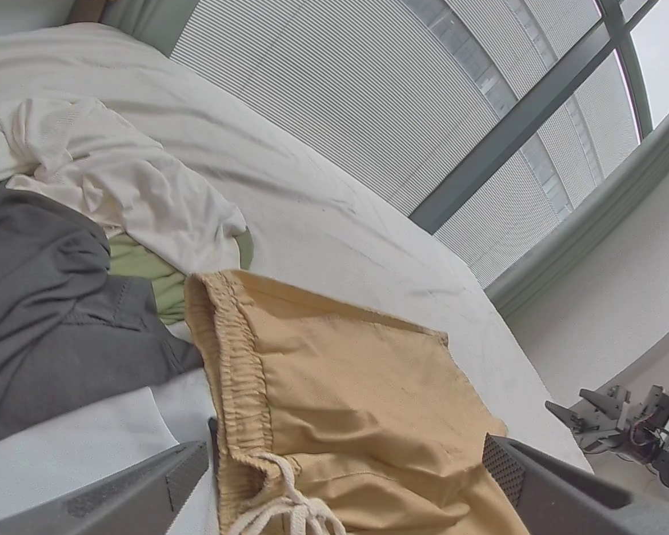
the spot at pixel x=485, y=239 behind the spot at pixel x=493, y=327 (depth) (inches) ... 25.7
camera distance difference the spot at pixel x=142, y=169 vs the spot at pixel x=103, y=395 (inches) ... 4.7
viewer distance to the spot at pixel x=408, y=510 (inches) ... 7.2
